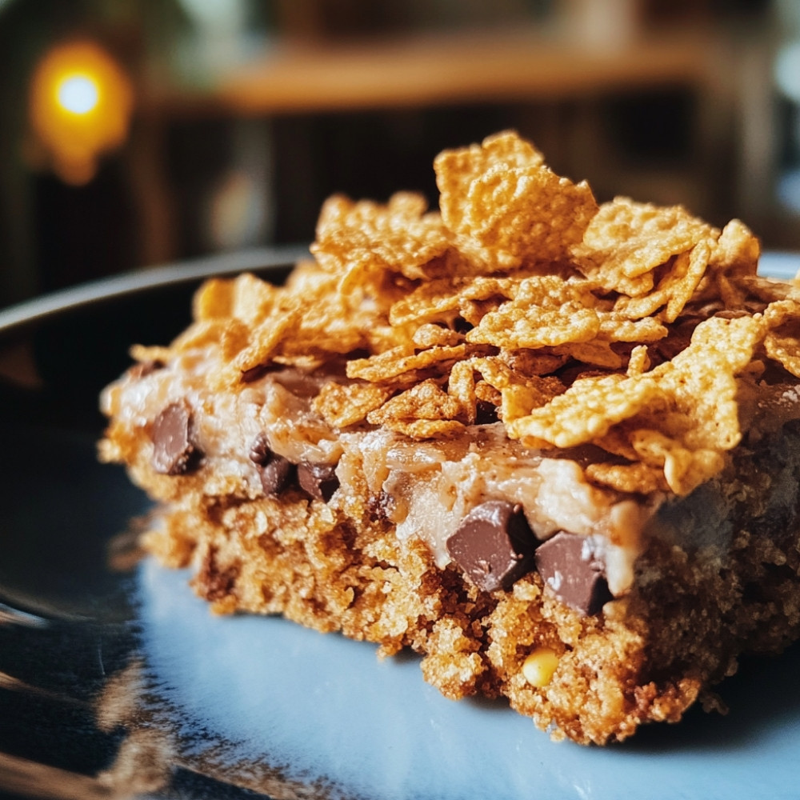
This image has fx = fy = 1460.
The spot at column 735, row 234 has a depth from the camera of 1.0 m.
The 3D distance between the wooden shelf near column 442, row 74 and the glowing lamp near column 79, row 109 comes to 0.5 m.
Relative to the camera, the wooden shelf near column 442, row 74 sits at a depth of 1.8 m.
